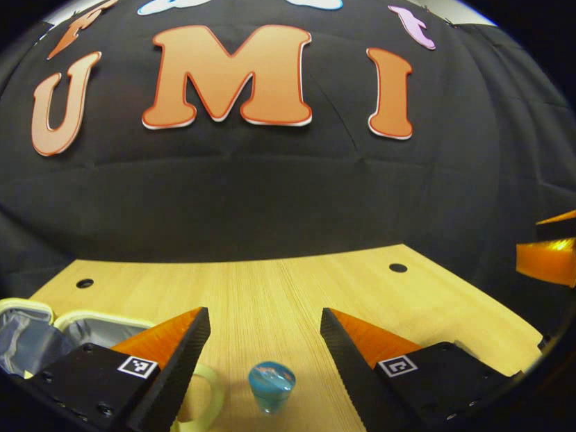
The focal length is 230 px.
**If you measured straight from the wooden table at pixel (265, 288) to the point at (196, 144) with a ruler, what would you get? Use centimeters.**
Best guess: 36.9 cm.

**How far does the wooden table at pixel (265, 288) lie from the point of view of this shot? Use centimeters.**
43.7 cm.

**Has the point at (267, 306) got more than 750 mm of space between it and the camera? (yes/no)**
no

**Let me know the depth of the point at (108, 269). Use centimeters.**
Around 44.5 cm.

